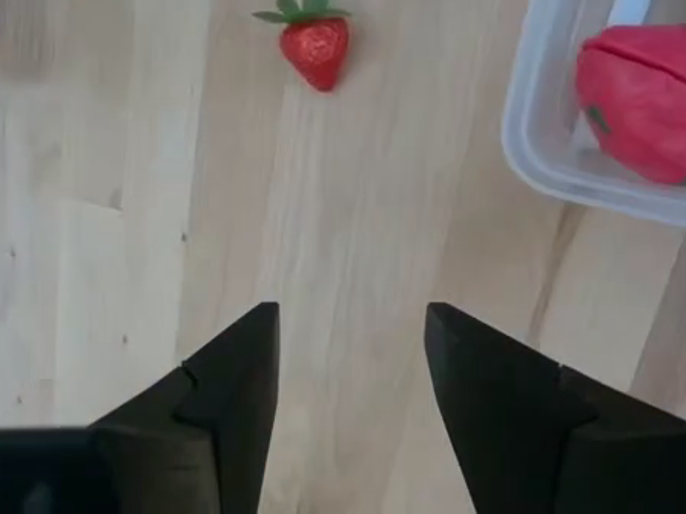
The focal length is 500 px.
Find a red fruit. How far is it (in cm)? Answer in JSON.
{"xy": [677, 97], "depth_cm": 15.9}
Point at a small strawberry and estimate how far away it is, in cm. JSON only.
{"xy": [315, 37], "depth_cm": 21.1}
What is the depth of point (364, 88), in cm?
23.6
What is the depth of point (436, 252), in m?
0.24
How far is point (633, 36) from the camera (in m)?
0.17
